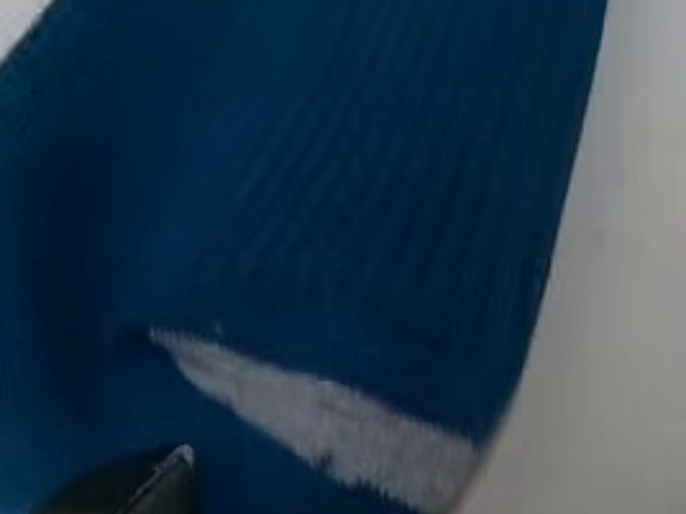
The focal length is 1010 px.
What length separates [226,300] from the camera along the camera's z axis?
0.102 metres

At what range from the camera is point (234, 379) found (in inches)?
3.92

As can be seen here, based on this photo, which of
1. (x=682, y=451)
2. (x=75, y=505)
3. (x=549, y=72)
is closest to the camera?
(x=75, y=505)

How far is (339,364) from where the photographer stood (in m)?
0.097

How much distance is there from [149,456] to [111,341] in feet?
0.061

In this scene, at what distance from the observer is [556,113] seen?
0.393 ft

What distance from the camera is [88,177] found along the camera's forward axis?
0.397 feet

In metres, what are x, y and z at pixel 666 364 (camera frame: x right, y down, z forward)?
(0.033, 0.011, 0.104)

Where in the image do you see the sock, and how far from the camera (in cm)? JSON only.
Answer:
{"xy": [311, 103], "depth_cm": 12.4}

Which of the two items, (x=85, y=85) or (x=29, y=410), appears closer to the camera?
(x=29, y=410)

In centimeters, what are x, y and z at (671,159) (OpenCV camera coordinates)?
(3.7, -1.1, 11.7)

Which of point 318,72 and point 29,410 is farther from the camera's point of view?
point 318,72

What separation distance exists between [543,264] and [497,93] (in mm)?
22

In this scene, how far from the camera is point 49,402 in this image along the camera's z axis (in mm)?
101

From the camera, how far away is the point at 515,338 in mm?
106

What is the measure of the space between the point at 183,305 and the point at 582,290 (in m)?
0.042

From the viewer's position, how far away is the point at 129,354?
103mm
